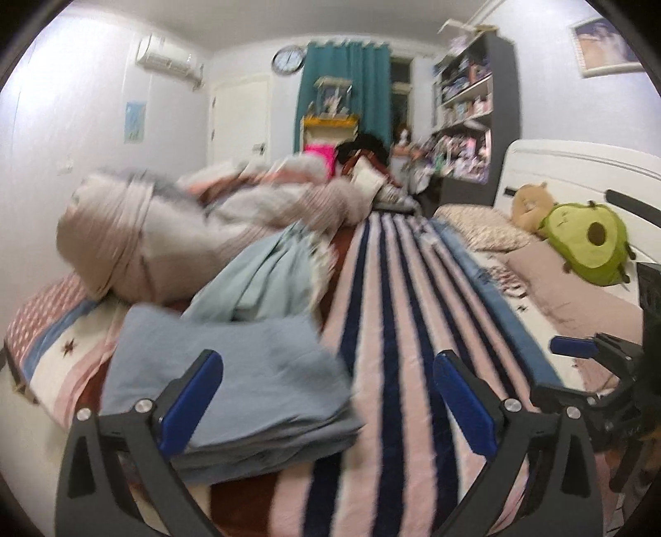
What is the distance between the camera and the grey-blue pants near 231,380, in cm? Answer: I'd estimate 24.3 cm.
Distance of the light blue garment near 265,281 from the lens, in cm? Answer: Roughly 41.6 cm.
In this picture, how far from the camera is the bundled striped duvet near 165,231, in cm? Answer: It's roughly 43.1 cm from the lens.
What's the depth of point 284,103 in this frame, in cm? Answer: The depth is 258.6 cm.
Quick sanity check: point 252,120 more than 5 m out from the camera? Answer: No
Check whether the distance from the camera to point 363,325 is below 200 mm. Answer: No
